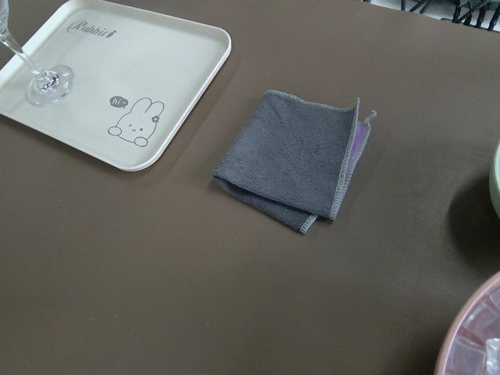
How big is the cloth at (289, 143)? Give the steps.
Actual size ≈ 12.3 cm
Opposite edges: (247, 121), (351, 177)
Size in pixels = √((351 - 247)² + (177 - 121)²) = 118 px
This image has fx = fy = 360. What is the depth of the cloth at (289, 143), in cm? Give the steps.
Depth = focal length × actual size / size in pixels = 360 × 12.3 / 118 = 37.5 cm
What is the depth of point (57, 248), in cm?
37.7
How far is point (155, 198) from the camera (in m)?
0.381
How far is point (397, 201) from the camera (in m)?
0.331
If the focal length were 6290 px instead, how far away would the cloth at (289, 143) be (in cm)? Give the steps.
Depth = focal length × actual size / size in pixels = 6290 × 12.3 / 118 = 655.7 cm
